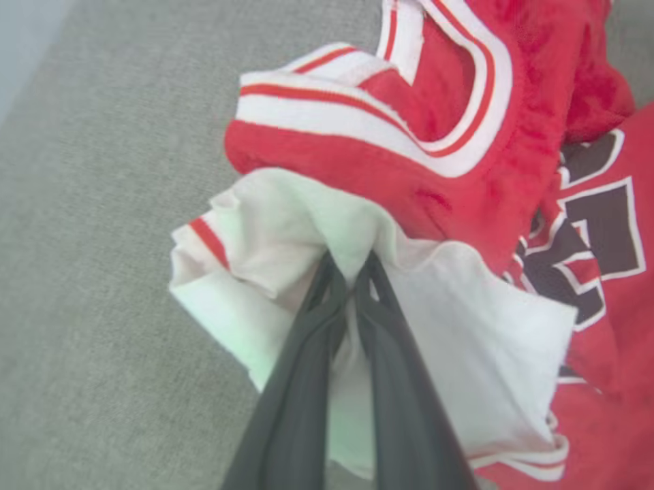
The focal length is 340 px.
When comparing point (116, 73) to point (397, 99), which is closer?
point (397, 99)

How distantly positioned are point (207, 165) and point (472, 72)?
0.14m

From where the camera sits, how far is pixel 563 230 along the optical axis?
0.389 ft

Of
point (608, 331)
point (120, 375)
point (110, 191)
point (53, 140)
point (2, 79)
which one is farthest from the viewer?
point (2, 79)

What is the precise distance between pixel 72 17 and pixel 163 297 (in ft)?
0.72

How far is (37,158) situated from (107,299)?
0.352 feet

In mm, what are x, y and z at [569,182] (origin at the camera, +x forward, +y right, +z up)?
(117, 93, 24)

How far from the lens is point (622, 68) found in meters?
0.15

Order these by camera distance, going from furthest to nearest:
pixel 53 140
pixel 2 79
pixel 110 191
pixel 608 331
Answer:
pixel 2 79, pixel 53 140, pixel 110 191, pixel 608 331

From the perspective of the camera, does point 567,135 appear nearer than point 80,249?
Yes

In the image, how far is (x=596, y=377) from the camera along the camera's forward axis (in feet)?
0.39

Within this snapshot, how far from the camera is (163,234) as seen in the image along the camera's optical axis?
0.18 m

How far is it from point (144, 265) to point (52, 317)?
58mm

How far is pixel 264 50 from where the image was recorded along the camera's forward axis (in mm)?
185

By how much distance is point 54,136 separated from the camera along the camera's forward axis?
211 millimetres

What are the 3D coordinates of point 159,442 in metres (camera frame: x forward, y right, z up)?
(0.159, -0.076, -0.089)

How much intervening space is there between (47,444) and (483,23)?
29.1 centimetres

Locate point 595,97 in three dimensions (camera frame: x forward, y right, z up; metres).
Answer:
(0.126, 0.114, 0.063)

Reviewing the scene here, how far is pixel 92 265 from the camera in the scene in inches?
7.22

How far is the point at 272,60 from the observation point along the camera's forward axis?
0.18 m

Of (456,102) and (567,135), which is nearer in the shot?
(567,135)

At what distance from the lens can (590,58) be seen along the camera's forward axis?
0.407 feet

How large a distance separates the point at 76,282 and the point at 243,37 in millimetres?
160
